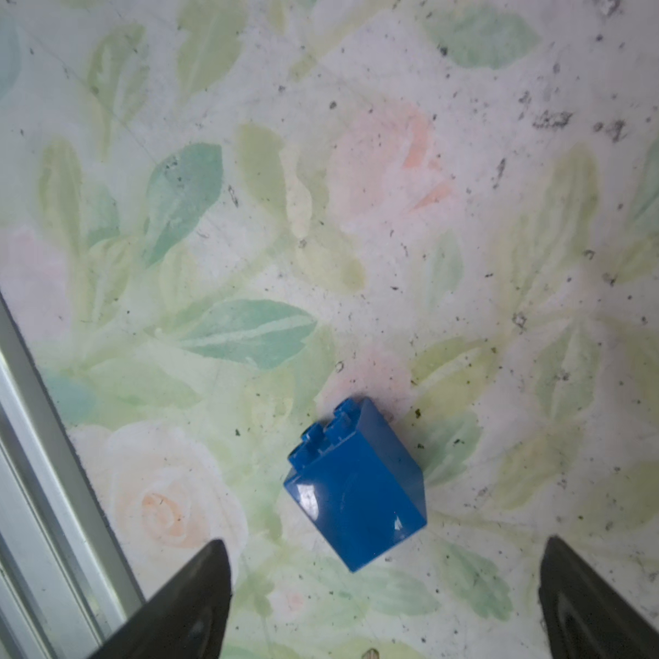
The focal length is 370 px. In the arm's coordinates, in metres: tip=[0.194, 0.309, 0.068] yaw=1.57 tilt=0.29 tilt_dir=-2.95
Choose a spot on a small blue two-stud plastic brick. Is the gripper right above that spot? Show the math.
Small blue two-stud plastic brick: pixel (356, 476)
Going straight down, the gripper lands at: (391, 499)
Error right in the image ≈ -0.011 m
Error up in the image ≈ 0.007 m
Image right, in the arm's axes = (cos(yaw), sin(yaw)) = (cos(1.57), sin(1.57)) = (0.001, 1.000)
Image up, in the arm's axes = (-sin(yaw), cos(yaw)) = (-1.000, 0.001)
Move = error right × image right + error up × image up = -0.011 × (0.001, 1.000) + 0.007 × (-1.000, 0.001) = (-0.007, -0.011) m
New position = tip + move = (0.194, 0.309) + (-0.007, -0.011) = (0.187, 0.298) m
Length of the move = √((-0.007)² + (-0.011)²) = 0.013 m
Lined up (within 0.02 m)? 0.013 < 0.02, so yes
